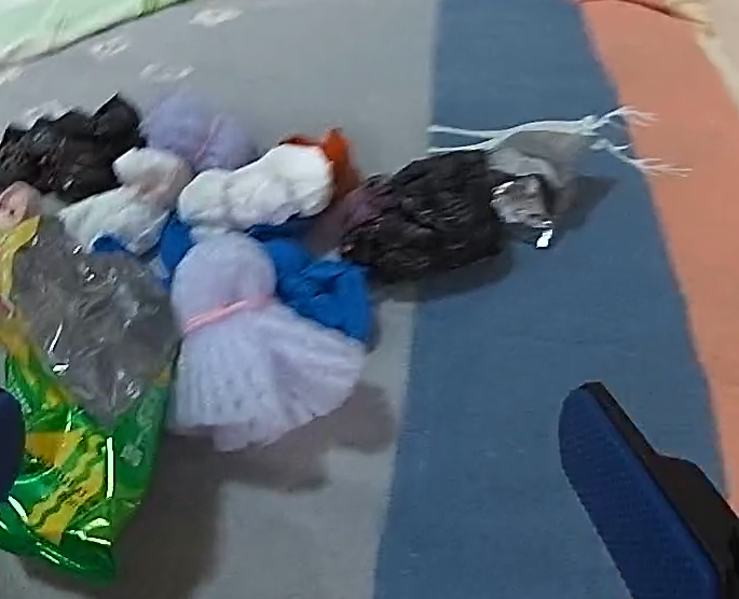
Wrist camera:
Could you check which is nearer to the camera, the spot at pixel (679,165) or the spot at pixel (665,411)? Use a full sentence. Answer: Of the spot at pixel (679,165) and the spot at pixel (665,411), the lower depth value goes to the spot at pixel (665,411).
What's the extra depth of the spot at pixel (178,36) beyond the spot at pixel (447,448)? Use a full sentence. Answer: The range offset of the spot at pixel (178,36) beyond the spot at pixel (447,448) is 319 mm.
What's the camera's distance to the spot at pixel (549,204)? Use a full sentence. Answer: The depth at the spot at pixel (549,204) is 317 mm.
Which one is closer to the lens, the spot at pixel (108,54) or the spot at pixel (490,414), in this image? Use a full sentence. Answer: Of the spot at pixel (108,54) and the spot at pixel (490,414), nearest the camera position is the spot at pixel (490,414).
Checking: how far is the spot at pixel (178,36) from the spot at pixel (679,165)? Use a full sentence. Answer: In the real scene, the spot at pixel (178,36) and the spot at pixel (679,165) are separated by 451 mm, point to point.
